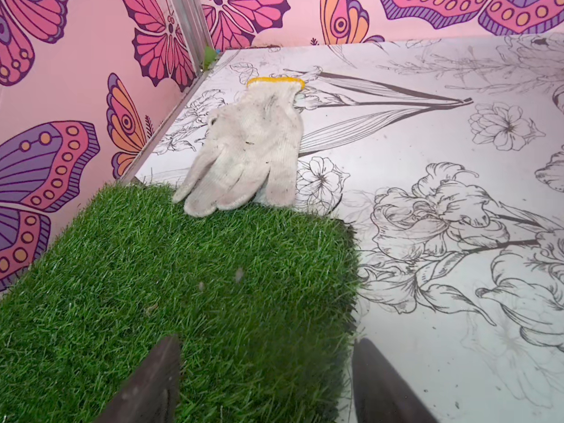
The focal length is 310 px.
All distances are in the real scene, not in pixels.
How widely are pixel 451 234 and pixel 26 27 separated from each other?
41.0cm

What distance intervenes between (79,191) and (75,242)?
10.4cm

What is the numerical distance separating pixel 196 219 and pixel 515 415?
0.24 metres

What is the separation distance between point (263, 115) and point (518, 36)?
33.4 cm

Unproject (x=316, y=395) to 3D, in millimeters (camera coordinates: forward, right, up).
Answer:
(183, 19, -95)

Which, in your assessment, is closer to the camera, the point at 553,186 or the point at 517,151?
the point at 553,186

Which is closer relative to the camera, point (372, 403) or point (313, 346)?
point (372, 403)

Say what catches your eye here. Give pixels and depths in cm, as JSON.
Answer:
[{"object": "grass mat", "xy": [175, 292], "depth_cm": 23.2}, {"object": "pale cloth glove", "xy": [246, 155], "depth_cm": 31.7}]

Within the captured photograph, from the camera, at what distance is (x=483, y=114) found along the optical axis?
1.007ft

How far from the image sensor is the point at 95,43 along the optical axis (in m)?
0.33

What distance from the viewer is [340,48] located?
17.30 inches

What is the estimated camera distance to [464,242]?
23.2cm

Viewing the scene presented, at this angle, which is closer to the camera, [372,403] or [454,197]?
[372,403]

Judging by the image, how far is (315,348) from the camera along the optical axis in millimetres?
195

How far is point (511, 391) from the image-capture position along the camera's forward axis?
180mm

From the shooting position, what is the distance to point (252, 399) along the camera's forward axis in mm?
186

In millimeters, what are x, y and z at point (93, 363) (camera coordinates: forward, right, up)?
(211, -128, -96)

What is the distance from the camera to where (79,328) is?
0.23 meters
